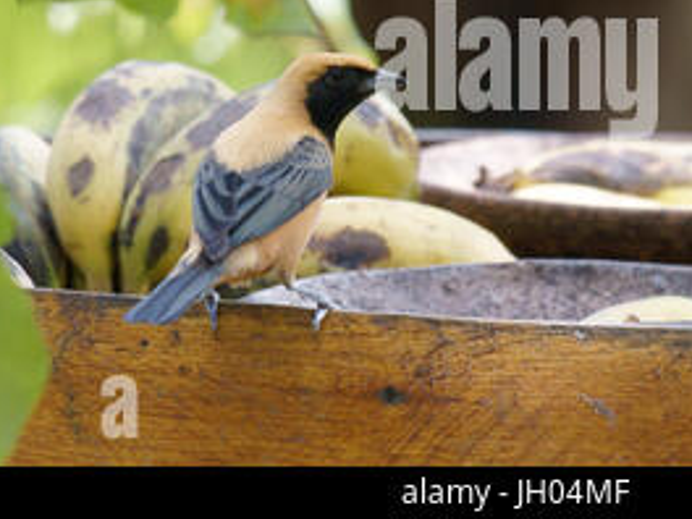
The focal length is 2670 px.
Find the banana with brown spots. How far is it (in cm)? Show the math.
Location: (116, 153)
Edges: (66, 252), (163, 64)
Size in pixels = sqrt((163 - 66)^2 + (252 - 64)^2) = 212 px
Actual size ≈ 8.2 cm
Distance from the camera = focal length * actual size / size in pixels = 2670 * 8.2 / 212 = 103.3 cm
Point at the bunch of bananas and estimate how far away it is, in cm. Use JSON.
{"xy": [155, 166], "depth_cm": 101.4}
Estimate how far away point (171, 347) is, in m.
0.83
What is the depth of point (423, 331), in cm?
80.8
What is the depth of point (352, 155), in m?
1.06
